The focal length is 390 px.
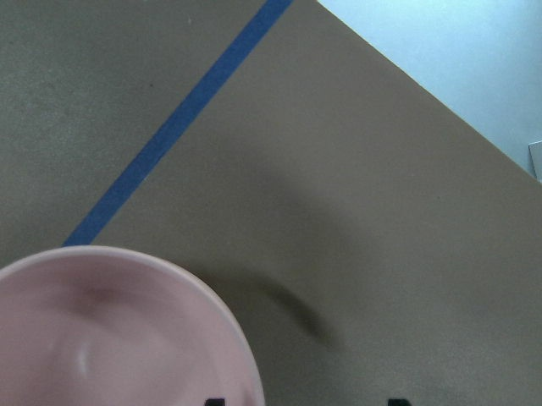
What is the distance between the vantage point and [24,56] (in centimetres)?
18.9

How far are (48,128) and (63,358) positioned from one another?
110 millimetres

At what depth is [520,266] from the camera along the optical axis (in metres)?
0.190

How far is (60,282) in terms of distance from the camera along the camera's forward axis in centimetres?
17.3

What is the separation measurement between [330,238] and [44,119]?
0.493 feet

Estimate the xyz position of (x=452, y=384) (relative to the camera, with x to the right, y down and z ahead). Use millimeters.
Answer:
(88, 89, 189)

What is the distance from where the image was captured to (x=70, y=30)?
189 millimetres

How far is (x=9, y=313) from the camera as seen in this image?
0.543 ft

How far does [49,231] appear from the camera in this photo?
189 millimetres

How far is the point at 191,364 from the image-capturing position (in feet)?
0.611

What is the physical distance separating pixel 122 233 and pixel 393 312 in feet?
0.448

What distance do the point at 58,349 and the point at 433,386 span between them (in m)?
0.179

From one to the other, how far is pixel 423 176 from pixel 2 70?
0.691 feet

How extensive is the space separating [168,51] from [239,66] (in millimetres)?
35

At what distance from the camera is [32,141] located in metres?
0.189

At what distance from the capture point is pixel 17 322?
0.558 ft

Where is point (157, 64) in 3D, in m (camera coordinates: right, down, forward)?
(-0.055, -0.067, 0.189)

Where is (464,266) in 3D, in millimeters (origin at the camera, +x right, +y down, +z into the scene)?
(94, 32, 190)
